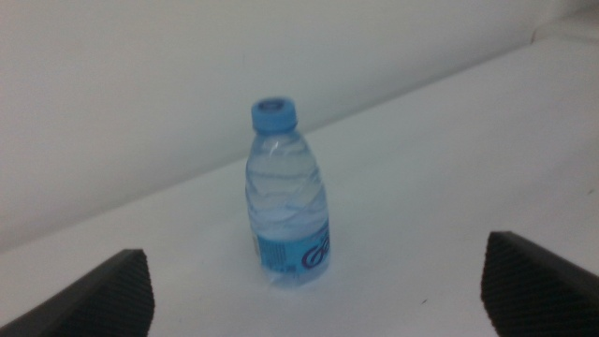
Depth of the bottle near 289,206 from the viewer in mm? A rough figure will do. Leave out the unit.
318
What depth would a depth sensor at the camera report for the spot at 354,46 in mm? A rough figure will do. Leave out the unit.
616
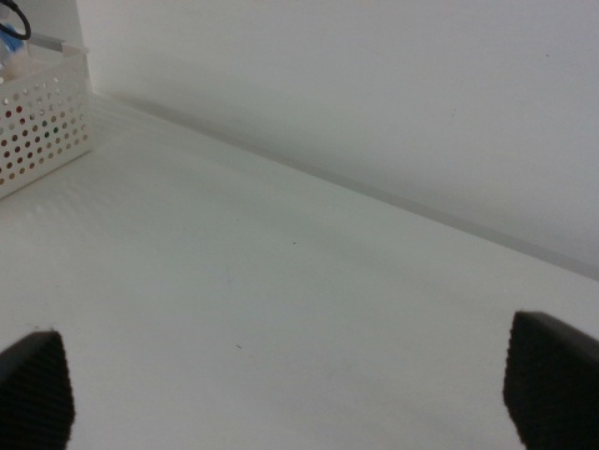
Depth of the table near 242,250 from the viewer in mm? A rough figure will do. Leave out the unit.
646
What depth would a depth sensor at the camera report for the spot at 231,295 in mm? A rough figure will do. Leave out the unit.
585
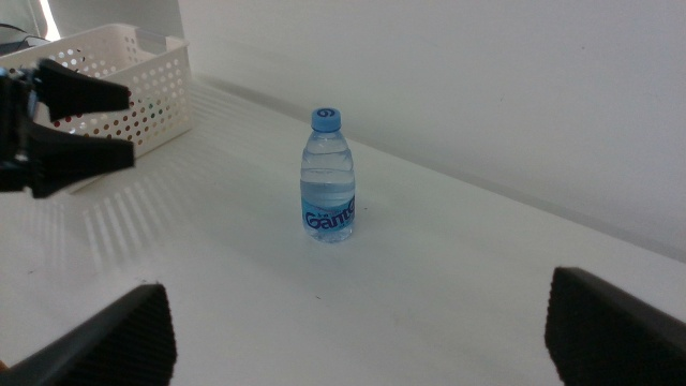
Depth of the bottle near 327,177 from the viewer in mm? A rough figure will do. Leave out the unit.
549
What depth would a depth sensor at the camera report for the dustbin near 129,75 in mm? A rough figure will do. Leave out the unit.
689
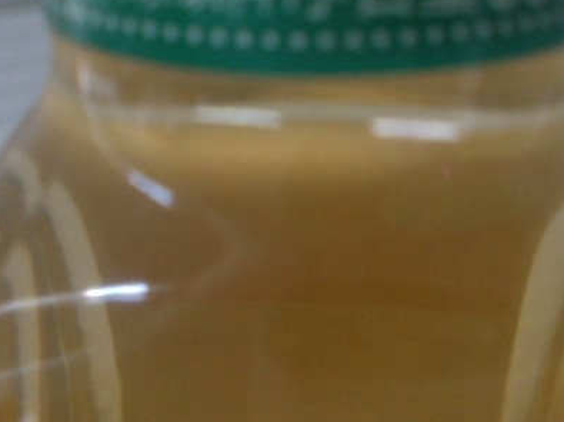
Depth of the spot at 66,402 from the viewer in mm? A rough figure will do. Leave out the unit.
89
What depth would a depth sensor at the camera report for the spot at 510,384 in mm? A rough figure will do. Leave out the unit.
88
